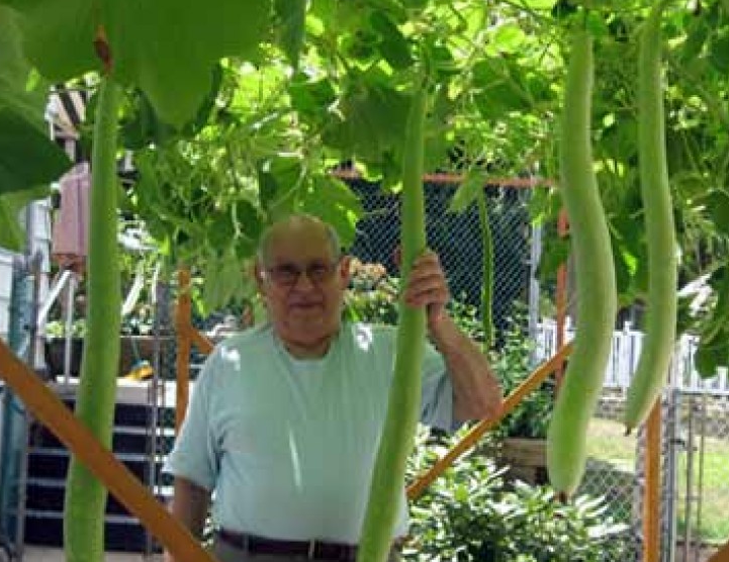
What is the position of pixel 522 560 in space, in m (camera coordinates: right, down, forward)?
(0.48, 0.86, 3.71)

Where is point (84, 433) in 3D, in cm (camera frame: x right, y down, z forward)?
(-16, 9, 72)

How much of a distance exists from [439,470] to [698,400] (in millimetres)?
3415

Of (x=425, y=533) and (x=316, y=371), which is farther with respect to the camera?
(x=425, y=533)

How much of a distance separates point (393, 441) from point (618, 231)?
3.08 ft

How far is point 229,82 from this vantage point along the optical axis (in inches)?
81.3

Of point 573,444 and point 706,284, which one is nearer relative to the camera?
point 573,444

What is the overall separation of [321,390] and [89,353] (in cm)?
173

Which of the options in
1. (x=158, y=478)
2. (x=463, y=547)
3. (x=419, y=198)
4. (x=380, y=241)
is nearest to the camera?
(x=419, y=198)

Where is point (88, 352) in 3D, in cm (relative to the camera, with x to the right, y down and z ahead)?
(-16, 4, 71)

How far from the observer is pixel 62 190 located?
5124 mm

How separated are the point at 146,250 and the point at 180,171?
254 centimetres

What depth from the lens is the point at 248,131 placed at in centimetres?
220

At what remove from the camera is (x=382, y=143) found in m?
1.89

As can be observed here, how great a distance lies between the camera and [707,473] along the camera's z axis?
8484mm

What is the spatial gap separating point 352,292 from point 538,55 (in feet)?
14.8

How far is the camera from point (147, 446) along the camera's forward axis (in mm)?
6384

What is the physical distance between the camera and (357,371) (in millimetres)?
2461

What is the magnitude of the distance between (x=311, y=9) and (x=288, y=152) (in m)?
0.85

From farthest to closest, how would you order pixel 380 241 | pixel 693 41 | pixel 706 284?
1. pixel 380 241
2. pixel 706 284
3. pixel 693 41

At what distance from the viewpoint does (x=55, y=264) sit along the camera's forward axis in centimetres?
780

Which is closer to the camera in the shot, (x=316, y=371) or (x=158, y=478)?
(x=316, y=371)

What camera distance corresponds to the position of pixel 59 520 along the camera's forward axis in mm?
6298
